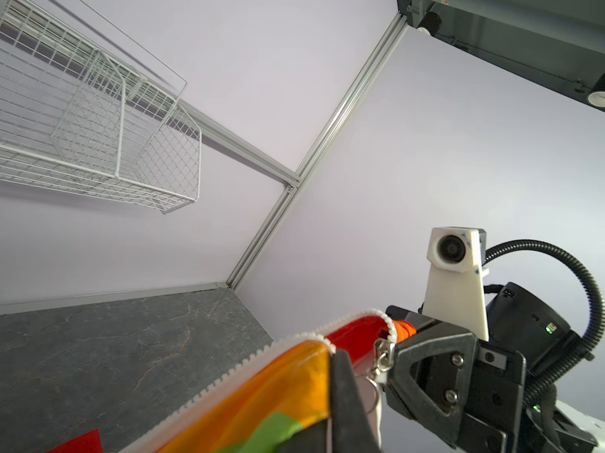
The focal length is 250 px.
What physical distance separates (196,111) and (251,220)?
0.378 metres

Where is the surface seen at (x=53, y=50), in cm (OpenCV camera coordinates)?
(-28.8, -19.2, 32.0)

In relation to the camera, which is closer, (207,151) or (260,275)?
(207,151)

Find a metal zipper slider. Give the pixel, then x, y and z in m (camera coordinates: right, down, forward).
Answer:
(383, 351), at (0.044, 0.063, 0.135)

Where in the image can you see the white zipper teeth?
(231, 373)

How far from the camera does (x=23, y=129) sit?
1.150 ft

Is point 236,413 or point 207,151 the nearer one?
point 236,413

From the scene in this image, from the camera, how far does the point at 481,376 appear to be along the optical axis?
166 millimetres

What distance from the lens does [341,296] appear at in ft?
2.423

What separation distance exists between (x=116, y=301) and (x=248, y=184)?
1.223ft

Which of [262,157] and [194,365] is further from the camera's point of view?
[262,157]

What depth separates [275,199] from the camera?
2.718ft

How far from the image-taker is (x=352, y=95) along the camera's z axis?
2.539 feet

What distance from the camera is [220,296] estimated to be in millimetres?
772

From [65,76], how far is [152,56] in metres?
0.107

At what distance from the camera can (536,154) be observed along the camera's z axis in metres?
0.575

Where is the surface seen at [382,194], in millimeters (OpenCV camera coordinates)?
(235, -87, 723)

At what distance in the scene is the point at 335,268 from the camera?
0.756 m

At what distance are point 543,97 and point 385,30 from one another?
46.5 cm
